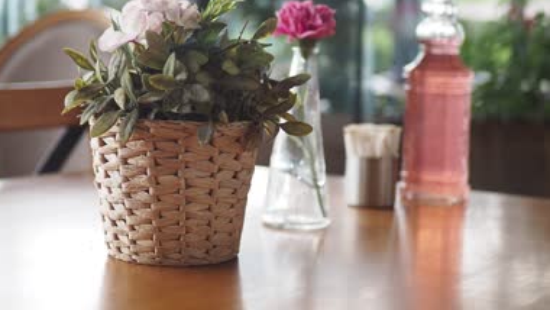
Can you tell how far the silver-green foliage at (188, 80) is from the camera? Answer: around 1411 millimetres
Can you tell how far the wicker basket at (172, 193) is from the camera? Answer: around 1431 millimetres
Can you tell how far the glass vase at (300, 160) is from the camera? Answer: around 1689 millimetres
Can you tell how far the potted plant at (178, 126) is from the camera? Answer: around 1416 millimetres
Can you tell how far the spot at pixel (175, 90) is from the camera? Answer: around 1412 millimetres
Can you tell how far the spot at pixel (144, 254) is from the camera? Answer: around 1446 millimetres
